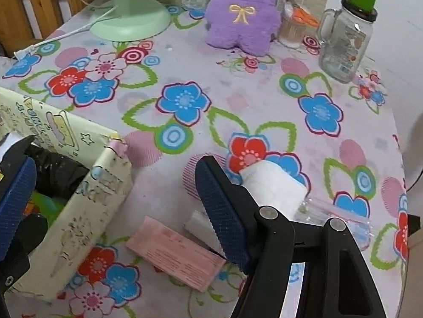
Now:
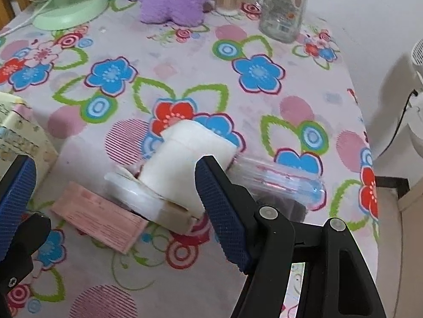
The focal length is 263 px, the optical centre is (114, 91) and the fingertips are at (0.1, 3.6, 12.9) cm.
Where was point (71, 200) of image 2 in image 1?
[151, 238]
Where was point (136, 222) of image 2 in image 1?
[214, 261]
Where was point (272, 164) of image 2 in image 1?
[332, 207]
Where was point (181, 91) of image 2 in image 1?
[254, 127]
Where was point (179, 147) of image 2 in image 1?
[260, 188]
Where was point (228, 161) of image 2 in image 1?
[298, 202]
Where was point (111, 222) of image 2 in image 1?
[191, 260]
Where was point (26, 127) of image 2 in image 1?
[117, 165]
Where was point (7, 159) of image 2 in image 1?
[97, 199]
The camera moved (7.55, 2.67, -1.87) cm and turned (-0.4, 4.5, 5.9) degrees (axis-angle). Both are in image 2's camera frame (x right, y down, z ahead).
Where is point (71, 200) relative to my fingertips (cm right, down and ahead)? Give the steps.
In image 1: (151, 238)
Lens distortion: too large to triangulate
Depth ≈ 24.9 cm
Right of the camera ≈ -4.4 cm
Down from the camera ≈ 11.1 cm
From the fingertips = (right, down, depth) − fingertips = (-4.4, 11.1, 24.9) − (0.1, 3.6, 12.9) = (-4.5, 7.5, 12.0) cm
Would the fingertips close on that exact spot? no
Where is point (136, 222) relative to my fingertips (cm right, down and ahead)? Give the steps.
In image 1: (214, 261)
Lens distortion: too large to triangulate
Depth ≈ 22.5 cm
Right of the camera ≈ 2.1 cm
Down from the camera ≈ 12.4 cm
From the fingertips = (right, down, depth) − fingertips = (2.1, 12.4, 22.5) − (0.1, 3.6, 12.9) = (2.0, 8.8, 9.6) cm
Would the fingertips close on that exact spot? no
